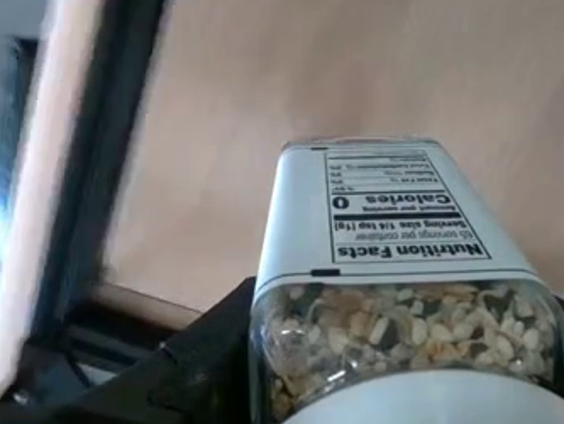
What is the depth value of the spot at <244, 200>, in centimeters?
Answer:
20.0 centimeters
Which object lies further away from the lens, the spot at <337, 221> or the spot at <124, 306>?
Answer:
the spot at <124, 306>
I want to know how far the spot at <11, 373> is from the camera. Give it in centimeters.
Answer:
26.7 centimeters
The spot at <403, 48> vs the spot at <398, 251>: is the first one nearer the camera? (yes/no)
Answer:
no
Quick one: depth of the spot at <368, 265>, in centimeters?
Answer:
7.8 centimeters
